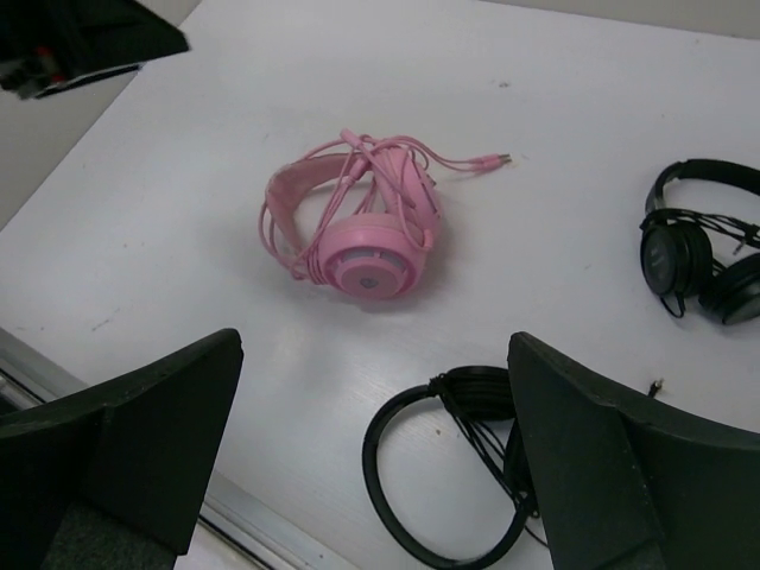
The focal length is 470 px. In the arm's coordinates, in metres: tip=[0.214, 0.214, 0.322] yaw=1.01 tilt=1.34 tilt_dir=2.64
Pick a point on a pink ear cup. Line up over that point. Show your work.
Pink ear cup: pixel (368, 258)
Spot straight below the gripper: (464, 453)
Error right in the picture ≈ -0.067 m
Error up in the picture ≈ 0.156 m
Picture right, in the arm's axes = (cos(yaw), sin(yaw)) = (cos(1.01), sin(1.01)) = (0.532, 0.847)
Picture up, in the arm's axes = (-sin(yaw), cos(yaw)) = (-0.847, 0.532)
Move = error right × picture right + error up × picture up = -0.067 × (0.532, 0.847) + 0.156 × (-0.847, 0.532) = (-0.168, 0.026) m
Target = tip + move = (0.214, 0.214) + (-0.168, 0.026) = (0.046, 0.240) m
Length of the move = √((-0.168)² + 0.026²) = 0.170 m
Lined up before the move (within 0.02 m)? 0.170 ≥ 0.02, so no
